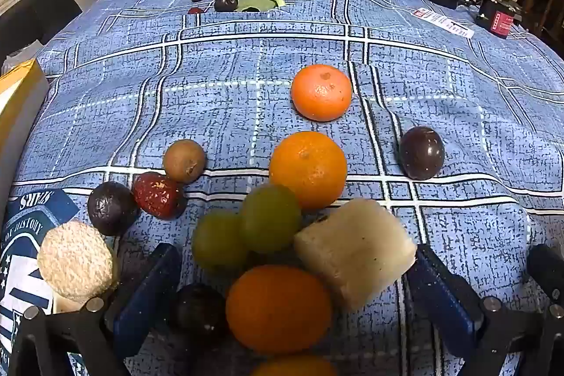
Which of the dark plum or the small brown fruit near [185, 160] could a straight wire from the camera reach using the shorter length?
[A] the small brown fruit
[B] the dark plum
[B] the dark plum
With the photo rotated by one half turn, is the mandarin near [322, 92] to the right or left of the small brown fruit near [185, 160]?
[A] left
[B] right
[A] left
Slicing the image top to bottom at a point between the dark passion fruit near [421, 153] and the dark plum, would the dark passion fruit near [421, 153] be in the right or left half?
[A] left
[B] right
[B] right
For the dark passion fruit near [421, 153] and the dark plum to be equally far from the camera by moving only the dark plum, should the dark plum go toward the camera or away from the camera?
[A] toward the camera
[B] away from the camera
[B] away from the camera
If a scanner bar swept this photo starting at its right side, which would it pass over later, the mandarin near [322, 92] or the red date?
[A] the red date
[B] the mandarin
[A] the red date
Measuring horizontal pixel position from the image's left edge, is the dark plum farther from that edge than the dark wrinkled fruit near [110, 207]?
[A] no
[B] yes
[B] yes
